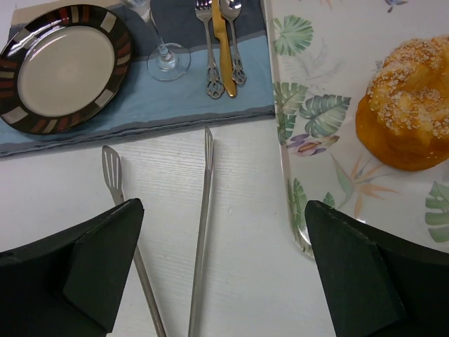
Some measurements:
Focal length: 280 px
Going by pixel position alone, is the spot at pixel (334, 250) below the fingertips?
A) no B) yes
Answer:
B
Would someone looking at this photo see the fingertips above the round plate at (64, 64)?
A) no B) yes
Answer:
A
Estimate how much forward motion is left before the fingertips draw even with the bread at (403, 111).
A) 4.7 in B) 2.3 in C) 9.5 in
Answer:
A
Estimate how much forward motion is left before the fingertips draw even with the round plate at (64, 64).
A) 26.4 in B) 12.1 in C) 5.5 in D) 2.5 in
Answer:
B
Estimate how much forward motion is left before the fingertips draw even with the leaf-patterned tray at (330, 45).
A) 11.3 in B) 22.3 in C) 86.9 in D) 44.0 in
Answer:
A
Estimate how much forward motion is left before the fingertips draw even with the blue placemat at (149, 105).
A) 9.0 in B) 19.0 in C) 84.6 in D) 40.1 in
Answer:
A
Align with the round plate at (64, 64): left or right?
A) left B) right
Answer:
A
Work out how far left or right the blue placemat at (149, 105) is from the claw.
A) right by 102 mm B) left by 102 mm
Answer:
B
